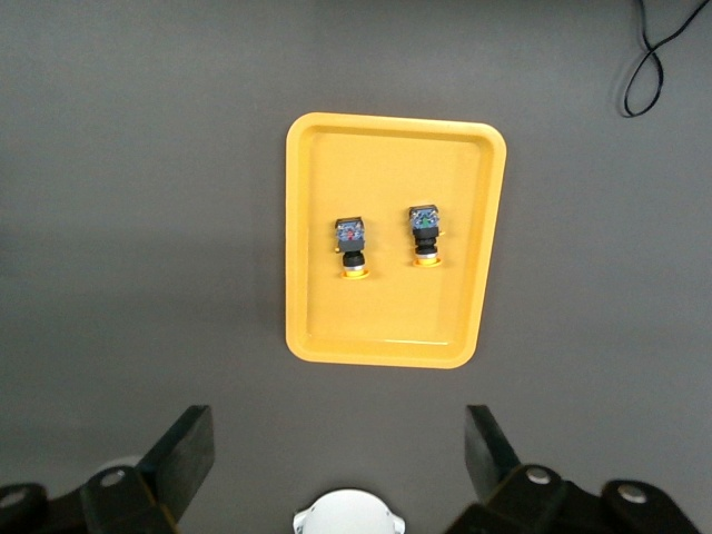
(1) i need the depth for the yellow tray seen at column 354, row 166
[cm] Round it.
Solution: It's roughly 55cm from the lens.
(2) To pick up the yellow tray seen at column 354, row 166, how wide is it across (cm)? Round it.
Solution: Somewhere near 26cm.
